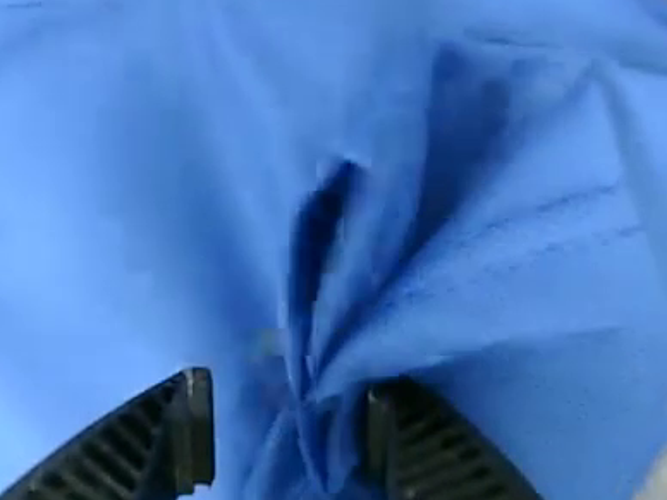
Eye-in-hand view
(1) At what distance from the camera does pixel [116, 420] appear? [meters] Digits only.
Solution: 0.112
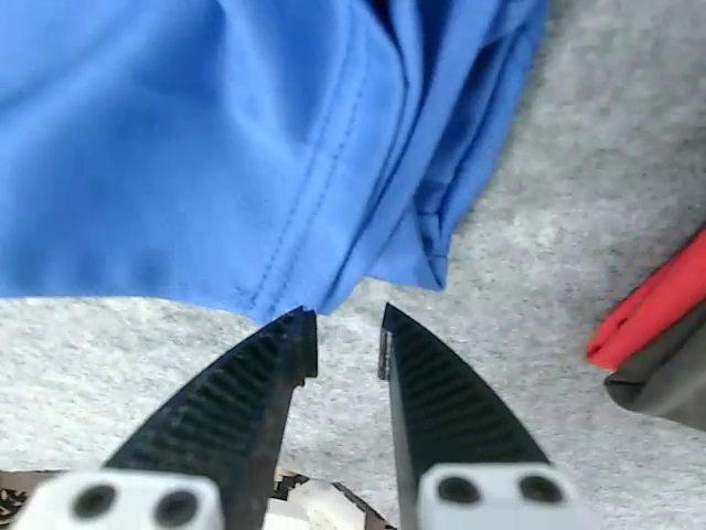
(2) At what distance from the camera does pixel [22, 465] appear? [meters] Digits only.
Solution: 0.307
